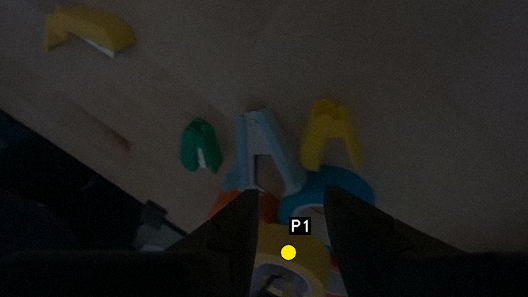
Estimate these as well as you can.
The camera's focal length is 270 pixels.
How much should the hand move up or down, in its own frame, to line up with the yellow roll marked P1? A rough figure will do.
3 in down.
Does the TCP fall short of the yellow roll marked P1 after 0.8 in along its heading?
Yep.
